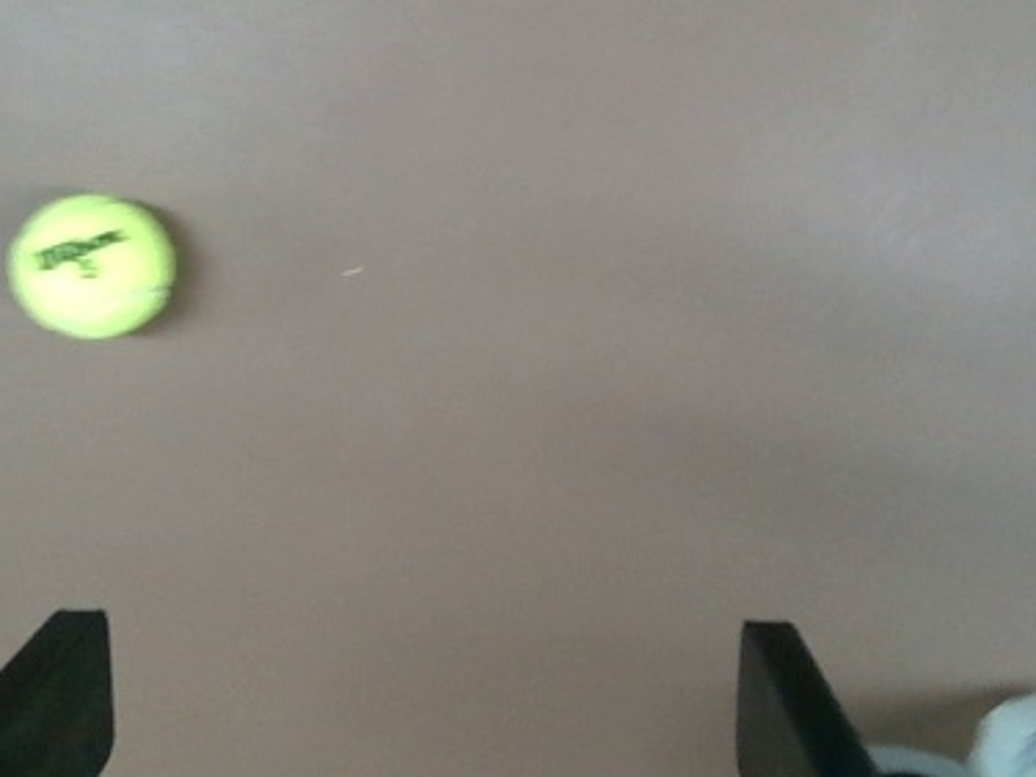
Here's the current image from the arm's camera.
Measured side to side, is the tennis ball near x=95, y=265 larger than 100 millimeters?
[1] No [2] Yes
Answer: [1] No
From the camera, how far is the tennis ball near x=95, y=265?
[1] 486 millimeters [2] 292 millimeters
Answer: [1] 486 millimeters
